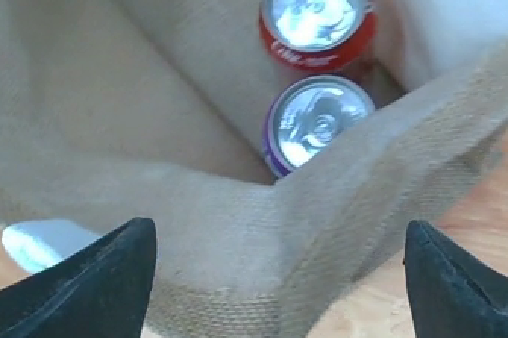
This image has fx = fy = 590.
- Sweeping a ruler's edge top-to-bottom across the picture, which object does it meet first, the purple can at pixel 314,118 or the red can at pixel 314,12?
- The red can
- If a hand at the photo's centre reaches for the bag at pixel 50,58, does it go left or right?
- Left
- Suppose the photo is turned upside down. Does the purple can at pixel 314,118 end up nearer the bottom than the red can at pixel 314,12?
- No
